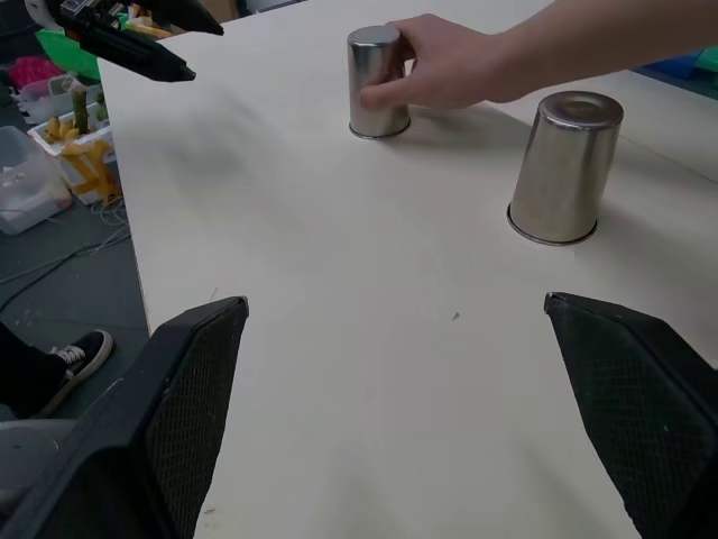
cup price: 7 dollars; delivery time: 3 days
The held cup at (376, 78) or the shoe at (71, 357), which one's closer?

the held cup

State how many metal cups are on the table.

Two

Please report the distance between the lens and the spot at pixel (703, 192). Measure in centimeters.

32.1cm

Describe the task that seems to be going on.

A person seems to be placing or moving upside-down metal cups on a table, perhaps for a cup game or a robot task.

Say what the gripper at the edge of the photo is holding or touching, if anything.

Nothing

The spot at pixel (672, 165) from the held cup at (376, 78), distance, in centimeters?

25.1cm

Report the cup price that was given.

The cup price given is 7 dollars.

